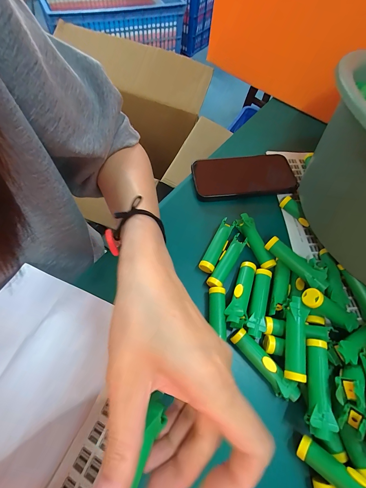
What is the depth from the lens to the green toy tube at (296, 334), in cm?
24.0
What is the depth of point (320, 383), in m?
0.21
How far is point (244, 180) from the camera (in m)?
0.37
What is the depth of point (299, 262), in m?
0.27
